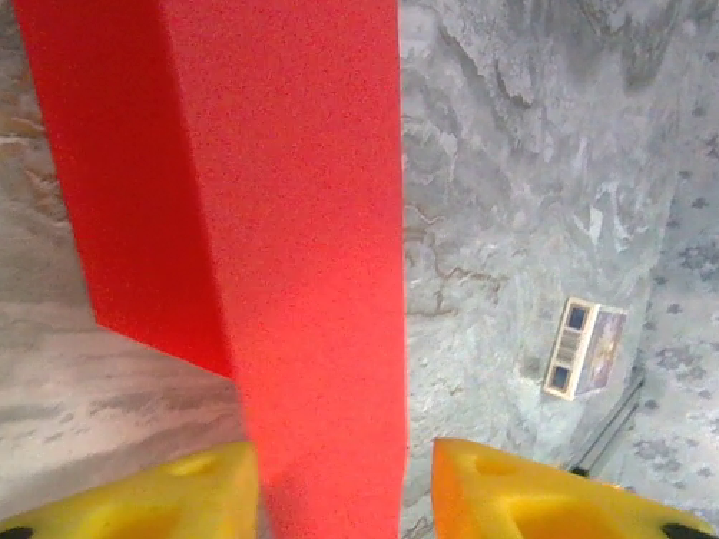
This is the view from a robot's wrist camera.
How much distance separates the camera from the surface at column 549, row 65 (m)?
0.244 m

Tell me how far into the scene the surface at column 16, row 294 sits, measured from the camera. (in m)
0.093 m

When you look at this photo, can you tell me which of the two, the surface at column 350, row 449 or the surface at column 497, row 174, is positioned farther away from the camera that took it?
the surface at column 497, row 174

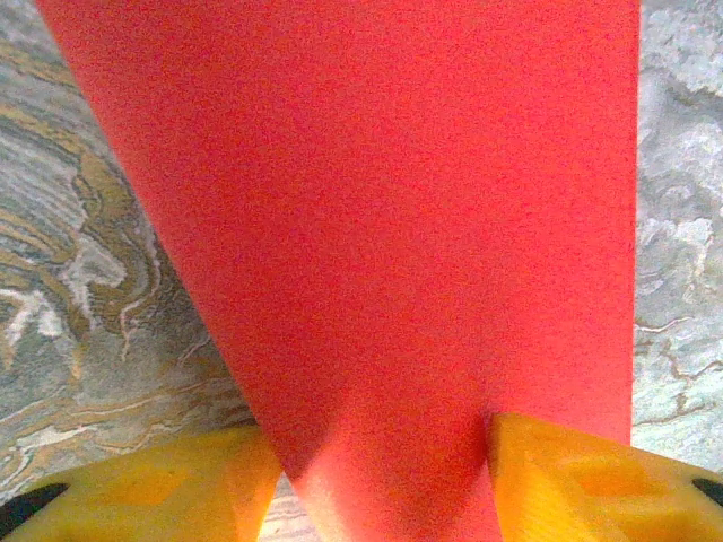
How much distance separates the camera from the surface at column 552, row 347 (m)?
0.099 m

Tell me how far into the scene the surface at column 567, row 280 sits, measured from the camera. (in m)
0.094 m

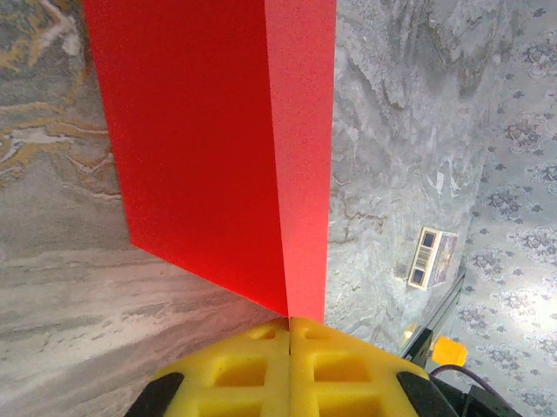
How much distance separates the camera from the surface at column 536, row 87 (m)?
0.507 m

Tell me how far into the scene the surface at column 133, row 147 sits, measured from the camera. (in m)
0.079 m

